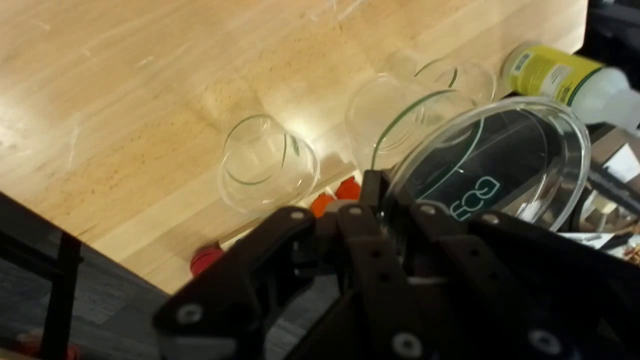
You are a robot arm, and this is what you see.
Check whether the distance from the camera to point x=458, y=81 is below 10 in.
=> No.
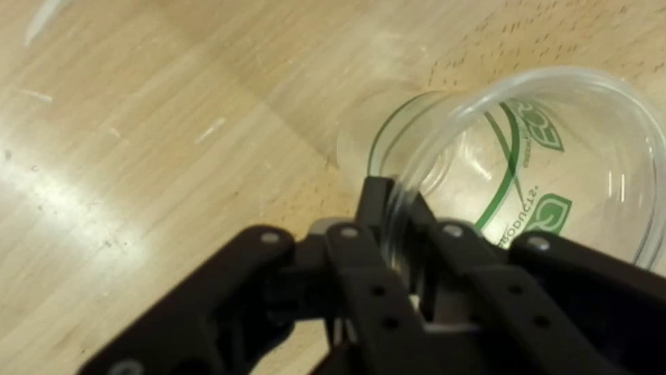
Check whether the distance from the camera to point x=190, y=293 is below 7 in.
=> Yes.
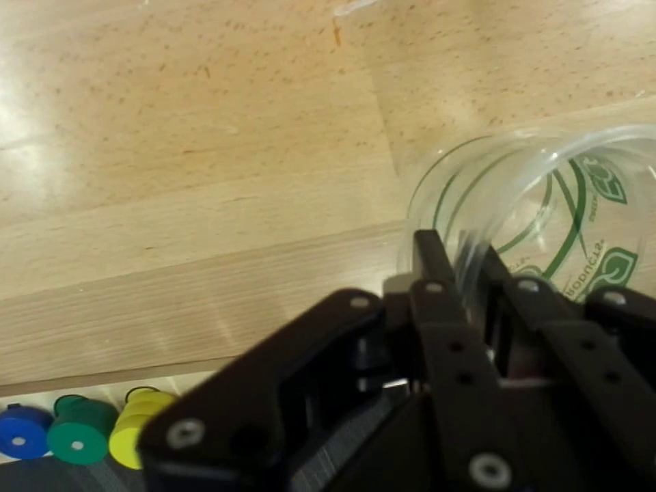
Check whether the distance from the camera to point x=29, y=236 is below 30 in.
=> Yes.
